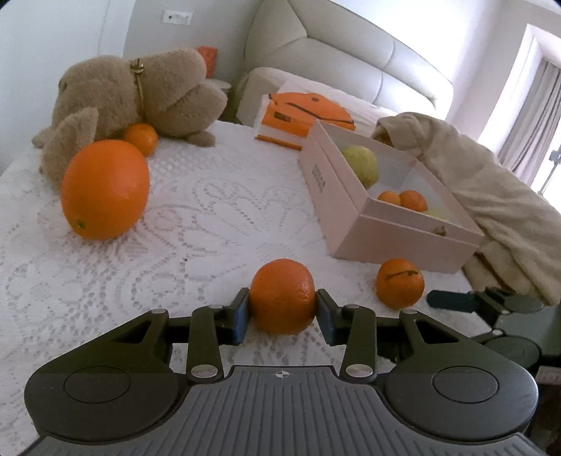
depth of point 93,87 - 18.1 cm
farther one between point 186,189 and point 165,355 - point 186,189
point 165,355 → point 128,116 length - 26.2 cm
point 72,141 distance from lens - 17.0 cm
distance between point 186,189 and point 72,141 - 12.4 cm
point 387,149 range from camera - 37.4 cm
